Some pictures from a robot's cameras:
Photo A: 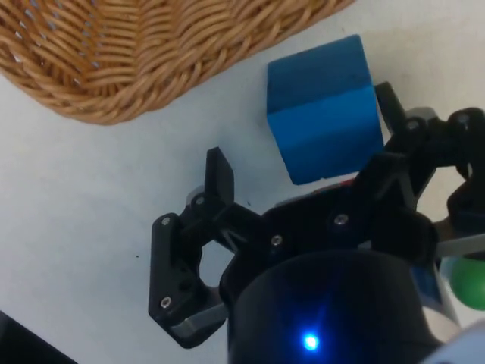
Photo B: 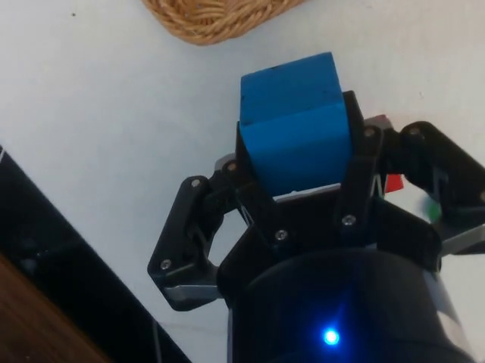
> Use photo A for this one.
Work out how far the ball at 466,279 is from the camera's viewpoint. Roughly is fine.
roughly 13 inches
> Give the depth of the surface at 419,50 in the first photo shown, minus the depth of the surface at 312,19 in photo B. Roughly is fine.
-4 inches
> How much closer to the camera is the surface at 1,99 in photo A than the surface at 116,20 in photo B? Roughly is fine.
4 inches
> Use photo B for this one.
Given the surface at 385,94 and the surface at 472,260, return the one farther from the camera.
the surface at 472,260
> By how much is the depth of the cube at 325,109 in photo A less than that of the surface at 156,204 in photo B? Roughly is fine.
12 inches
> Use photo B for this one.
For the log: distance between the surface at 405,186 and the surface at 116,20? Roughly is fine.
roughly 12 inches
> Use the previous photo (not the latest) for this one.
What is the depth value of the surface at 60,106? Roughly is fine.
roughly 8 inches
